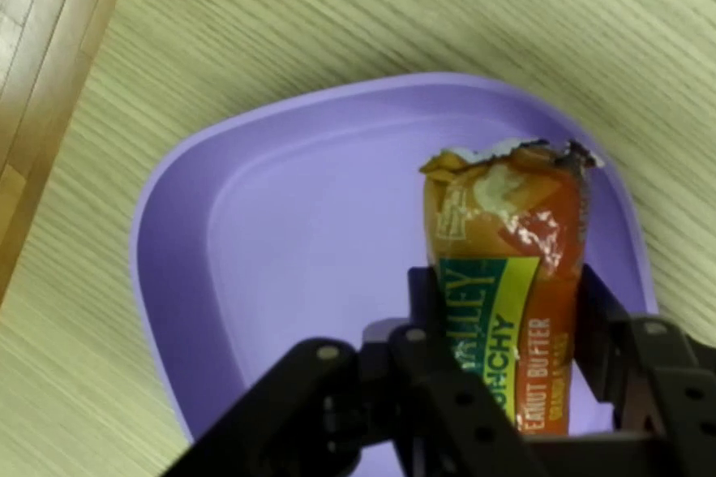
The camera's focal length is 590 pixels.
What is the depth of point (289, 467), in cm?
10.1
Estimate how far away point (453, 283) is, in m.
0.149
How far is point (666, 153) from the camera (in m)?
0.189
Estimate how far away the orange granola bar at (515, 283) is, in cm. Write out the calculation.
Physical span ≈ 3.5 cm
Endpoints: (436, 274), (577, 290)
Span in the image = √((577 − 436)² + (290 − 274)²) = 142 px
Distance from the camera = focal length × physical span / span in the image = 590 × 3.5 / 142 = 14.5 cm
